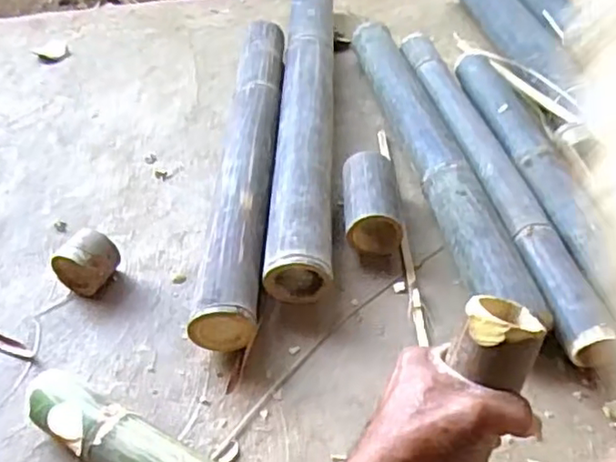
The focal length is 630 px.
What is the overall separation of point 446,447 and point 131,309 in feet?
1.701

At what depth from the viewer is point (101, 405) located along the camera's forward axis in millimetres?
651

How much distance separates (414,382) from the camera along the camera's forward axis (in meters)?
0.434

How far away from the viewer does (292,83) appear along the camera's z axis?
100.6cm

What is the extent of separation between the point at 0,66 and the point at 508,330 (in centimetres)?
114.7

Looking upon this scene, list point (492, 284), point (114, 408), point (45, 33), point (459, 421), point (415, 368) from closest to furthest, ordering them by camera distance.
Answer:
point (459, 421), point (415, 368), point (114, 408), point (492, 284), point (45, 33)

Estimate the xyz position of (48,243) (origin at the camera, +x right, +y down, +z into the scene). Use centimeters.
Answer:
(-36.5, 1.7, 89.2)

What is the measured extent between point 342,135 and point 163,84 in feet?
1.178

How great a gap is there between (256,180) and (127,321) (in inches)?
9.70

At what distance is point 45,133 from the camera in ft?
3.539

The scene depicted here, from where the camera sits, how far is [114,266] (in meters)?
0.821

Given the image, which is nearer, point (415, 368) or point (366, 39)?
point (415, 368)

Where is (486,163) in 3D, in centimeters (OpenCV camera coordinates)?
(24.1, -9.2, 85.5)

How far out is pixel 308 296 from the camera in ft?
2.558

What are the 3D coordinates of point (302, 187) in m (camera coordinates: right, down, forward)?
(-0.007, -0.056, 0.820)

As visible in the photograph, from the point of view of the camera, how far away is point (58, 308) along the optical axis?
82.4 cm

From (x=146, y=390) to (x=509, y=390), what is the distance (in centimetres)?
44.9

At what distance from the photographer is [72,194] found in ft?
3.155

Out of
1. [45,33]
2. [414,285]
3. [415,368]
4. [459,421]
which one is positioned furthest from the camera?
[45,33]

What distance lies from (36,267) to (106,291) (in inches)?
4.54

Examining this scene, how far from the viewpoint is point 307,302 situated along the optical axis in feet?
2.569

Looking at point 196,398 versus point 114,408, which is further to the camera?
point 196,398

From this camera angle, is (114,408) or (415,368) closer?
(415,368)
